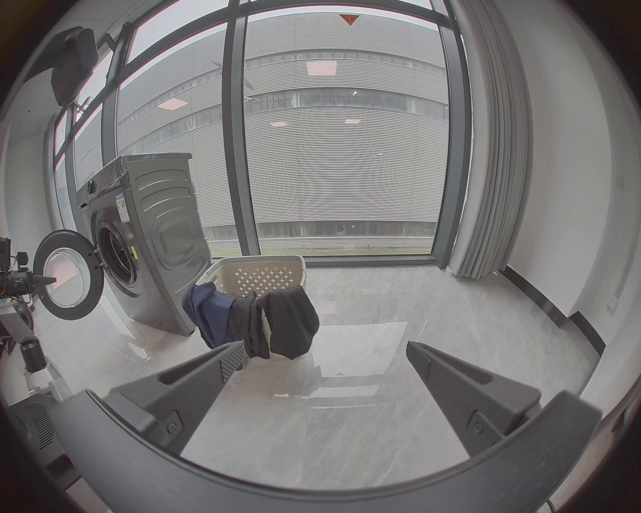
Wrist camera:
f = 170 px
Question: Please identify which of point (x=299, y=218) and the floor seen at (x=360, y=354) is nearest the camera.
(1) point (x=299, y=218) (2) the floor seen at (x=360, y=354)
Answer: 2

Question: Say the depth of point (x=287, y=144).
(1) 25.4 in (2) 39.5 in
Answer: 2

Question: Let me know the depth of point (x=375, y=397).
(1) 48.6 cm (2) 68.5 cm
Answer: 1

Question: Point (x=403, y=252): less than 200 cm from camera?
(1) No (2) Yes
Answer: 2

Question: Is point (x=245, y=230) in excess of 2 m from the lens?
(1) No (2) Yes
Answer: 1

